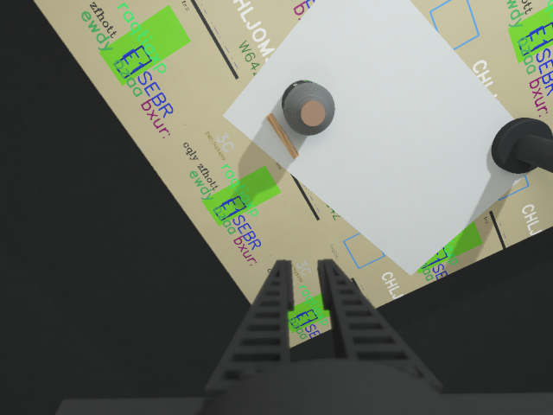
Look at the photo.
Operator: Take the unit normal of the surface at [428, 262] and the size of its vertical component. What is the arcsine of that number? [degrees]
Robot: 89°
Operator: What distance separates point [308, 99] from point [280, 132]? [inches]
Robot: 5.1 in
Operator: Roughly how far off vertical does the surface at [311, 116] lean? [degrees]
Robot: 90°
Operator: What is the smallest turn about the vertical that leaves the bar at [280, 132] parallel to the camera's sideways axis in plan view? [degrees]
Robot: 56°
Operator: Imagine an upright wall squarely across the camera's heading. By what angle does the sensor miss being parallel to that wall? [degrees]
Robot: 69°
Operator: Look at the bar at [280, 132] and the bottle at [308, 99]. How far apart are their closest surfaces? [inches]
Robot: 0.6 in
